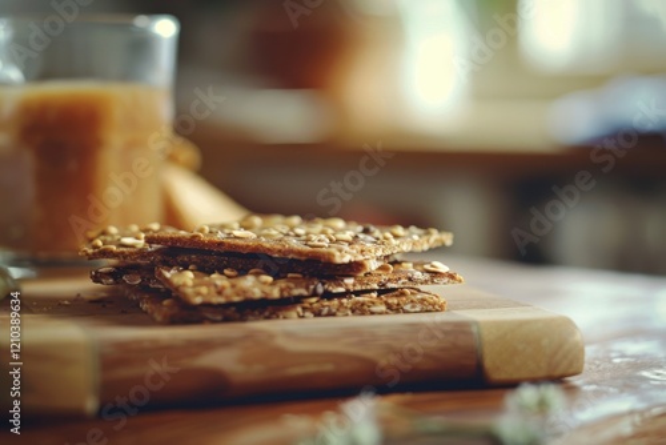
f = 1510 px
Query: How big is the crispbread slice near column 267, row 284 along its longest side? Answer in a sentence.
Result: The true length of the crispbread slice near column 267, row 284, not its pixel size, is 12.0 cm.
Query: What's the depth of the crispbread slice near column 267, row 284 in this frame? Answer in a sentence.
Result: Looking through the camera, the crispbread slice near column 267, row 284 is about 49.2 cm away.
